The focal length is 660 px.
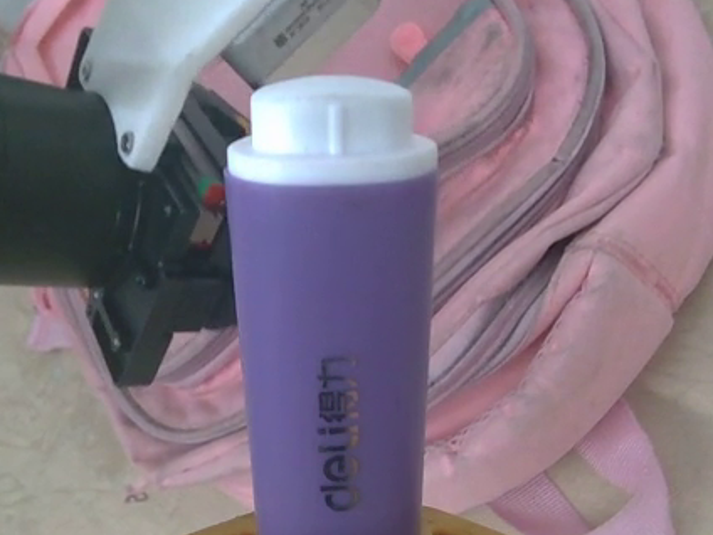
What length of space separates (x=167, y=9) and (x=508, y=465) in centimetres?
16.6

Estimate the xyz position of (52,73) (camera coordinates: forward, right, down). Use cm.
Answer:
(42.4, -19.4, -12.4)

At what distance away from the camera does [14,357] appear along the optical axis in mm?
450

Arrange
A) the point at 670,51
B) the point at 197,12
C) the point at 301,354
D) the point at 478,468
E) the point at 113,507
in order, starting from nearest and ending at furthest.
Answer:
the point at 301,354
the point at 197,12
the point at 478,468
the point at 670,51
the point at 113,507

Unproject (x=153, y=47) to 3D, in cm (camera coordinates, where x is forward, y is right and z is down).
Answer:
(16.9, -5.1, -5.5)

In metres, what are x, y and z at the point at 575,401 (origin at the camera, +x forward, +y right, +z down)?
(0.212, 0.070, 0.043)

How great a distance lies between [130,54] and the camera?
175mm

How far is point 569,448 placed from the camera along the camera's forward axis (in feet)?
0.729

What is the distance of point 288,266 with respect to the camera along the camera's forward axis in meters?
0.052

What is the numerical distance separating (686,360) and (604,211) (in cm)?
6.4

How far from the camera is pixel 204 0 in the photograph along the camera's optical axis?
162 millimetres

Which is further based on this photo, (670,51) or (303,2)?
(670,51)

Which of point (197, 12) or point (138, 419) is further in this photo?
point (138, 419)

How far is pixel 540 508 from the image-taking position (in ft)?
0.770

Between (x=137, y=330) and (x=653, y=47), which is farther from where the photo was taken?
(x=653, y=47)

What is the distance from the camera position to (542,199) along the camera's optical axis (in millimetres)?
226

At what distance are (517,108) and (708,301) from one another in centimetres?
9.7

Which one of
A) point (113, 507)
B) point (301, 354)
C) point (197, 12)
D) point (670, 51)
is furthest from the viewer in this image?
point (113, 507)

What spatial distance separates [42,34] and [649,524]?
434 millimetres

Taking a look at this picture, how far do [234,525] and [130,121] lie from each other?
123 millimetres

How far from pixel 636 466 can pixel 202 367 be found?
0.168 metres

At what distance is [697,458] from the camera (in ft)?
0.712

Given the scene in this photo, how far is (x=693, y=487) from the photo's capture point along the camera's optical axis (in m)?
0.214
